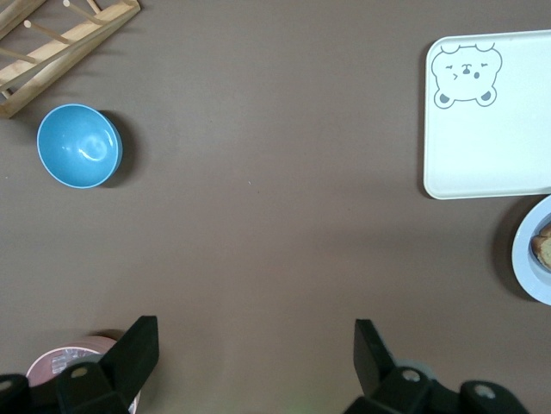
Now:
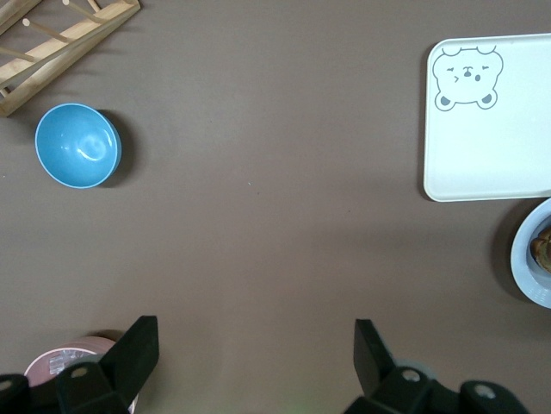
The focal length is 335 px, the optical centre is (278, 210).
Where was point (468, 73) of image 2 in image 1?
[467, 71]
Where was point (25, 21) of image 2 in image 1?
[26, 22]
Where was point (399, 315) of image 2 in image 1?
[400, 313]
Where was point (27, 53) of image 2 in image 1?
[29, 55]
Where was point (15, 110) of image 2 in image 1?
[18, 112]
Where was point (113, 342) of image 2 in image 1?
[114, 342]
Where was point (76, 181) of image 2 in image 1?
[77, 181]
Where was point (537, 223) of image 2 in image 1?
[538, 220]
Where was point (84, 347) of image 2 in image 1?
[87, 346]
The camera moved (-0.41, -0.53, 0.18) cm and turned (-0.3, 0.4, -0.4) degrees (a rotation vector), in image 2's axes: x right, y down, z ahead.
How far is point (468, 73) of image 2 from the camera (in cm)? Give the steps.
Same point in image 1: (467, 71)
Lens distortion: small
Without the rotation = (467, 71) rotated by (0.3, -0.4, 0.4) degrees = (465, 71)
Parallax in x = 465 - 468 = -3 px, too small to triangulate
Depth ~ 55.2 cm
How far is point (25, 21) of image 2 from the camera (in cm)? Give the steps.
Same point in image 1: (26, 22)
Lens distortion: small
Without the rotation = (26, 22) rotated by (0.3, -0.4, 0.4) degrees = (23, 17)
Parallax in y = 17 - 21 = -4 px, too small to triangulate
Depth ~ 43.7 cm
